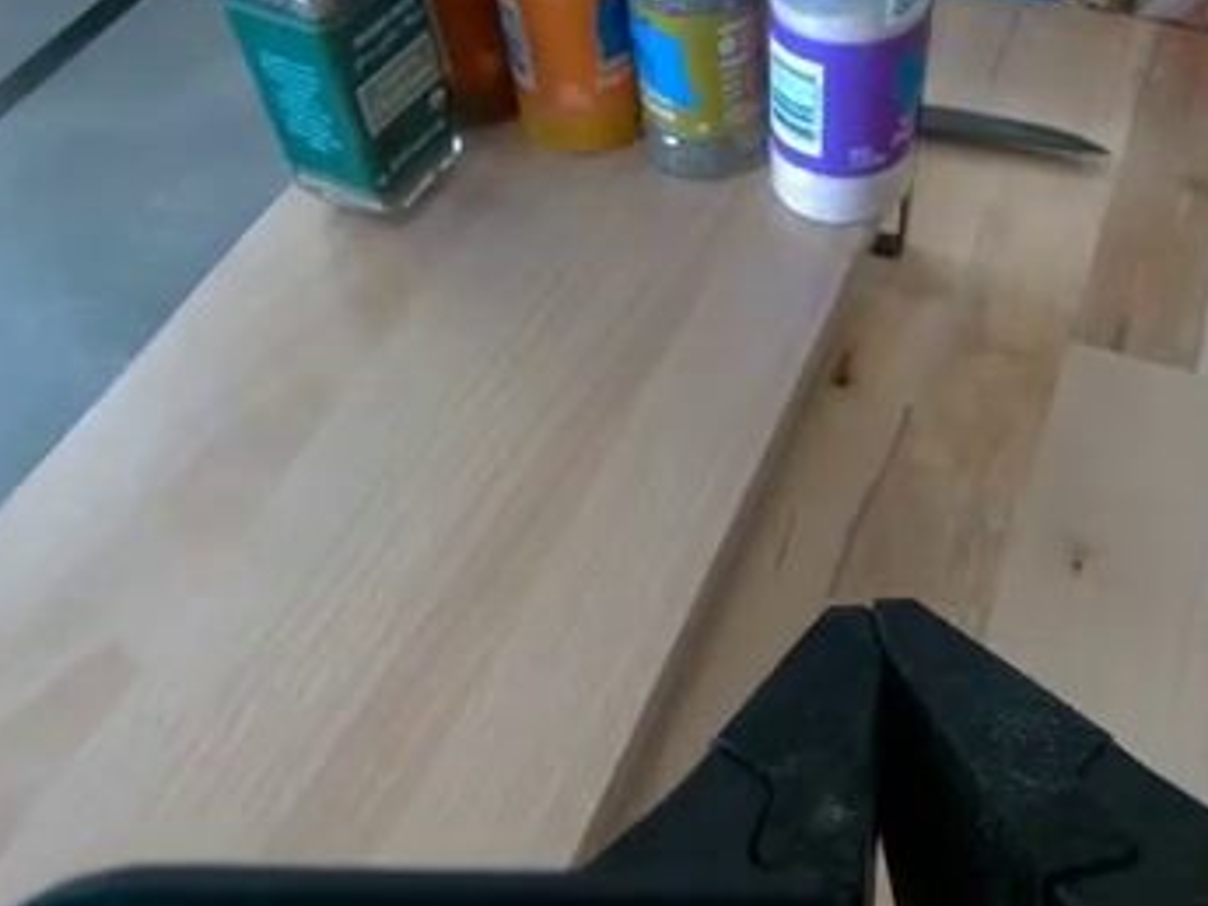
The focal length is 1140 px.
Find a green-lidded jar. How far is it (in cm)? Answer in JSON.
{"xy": [337, 29], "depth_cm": 32.2}
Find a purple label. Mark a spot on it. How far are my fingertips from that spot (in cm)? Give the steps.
Where the fingertips would meet: pixel (859, 653), depth ≈ 11.0 cm
Purple label: pixel (842, 82), depth ≈ 32.7 cm
Forward = object depth - fingertip depth = 32.7 - 11.0 = 21.7 cm
Right of the fingertips ≈ 1.5 cm
Down from the fingertips ≈ -12.7 cm
Total distance = sqrt(forward^2 + right^2 + down^2) = sqrt(21.7^2 + 1.5^2 + (-12.7)^2) = 25.2 cm
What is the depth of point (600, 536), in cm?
30.2
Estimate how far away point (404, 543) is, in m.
0.30
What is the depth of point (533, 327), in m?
0.35
